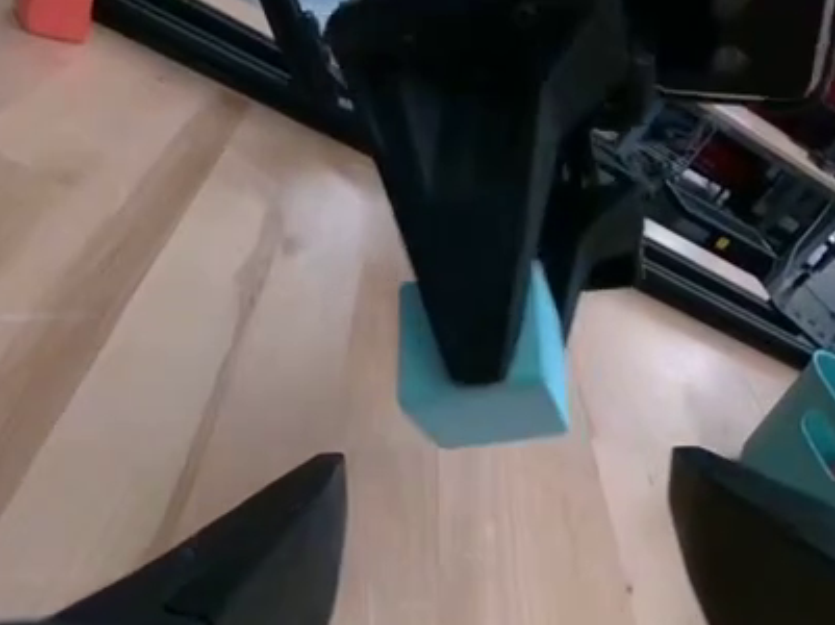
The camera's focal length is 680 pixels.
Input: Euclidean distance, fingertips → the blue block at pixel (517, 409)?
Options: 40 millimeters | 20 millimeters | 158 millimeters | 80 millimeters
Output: 20 millimeters
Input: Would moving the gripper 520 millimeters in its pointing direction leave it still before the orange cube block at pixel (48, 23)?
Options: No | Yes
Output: No
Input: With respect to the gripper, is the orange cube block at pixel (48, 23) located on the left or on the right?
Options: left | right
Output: left
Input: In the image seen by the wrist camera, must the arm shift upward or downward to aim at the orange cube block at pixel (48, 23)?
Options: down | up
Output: up
